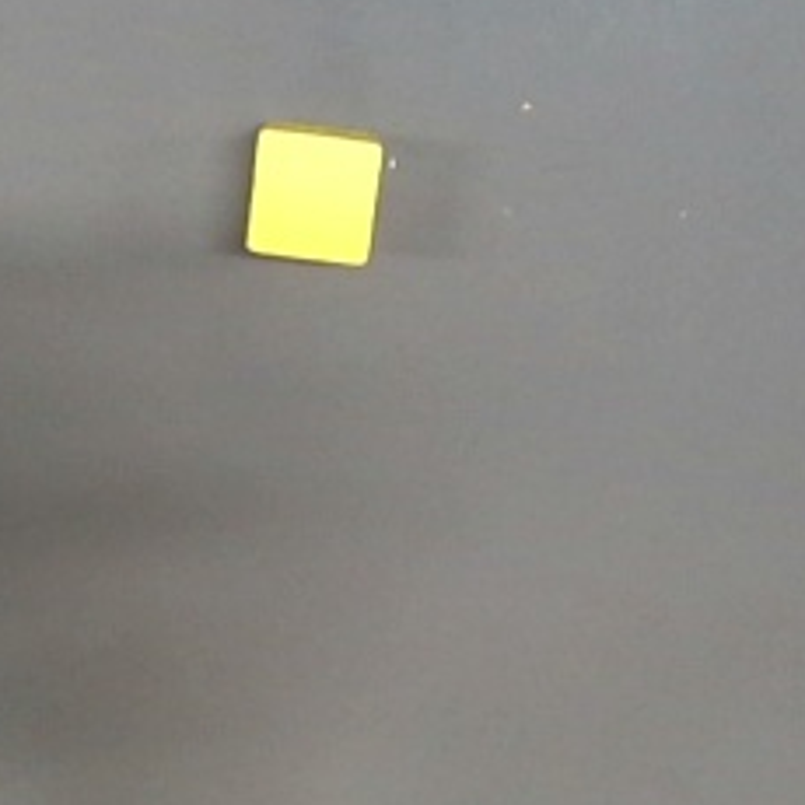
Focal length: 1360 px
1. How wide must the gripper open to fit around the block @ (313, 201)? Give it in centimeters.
approx. 4.9 centimeters
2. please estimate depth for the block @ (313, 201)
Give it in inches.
approx. 21.4 inches
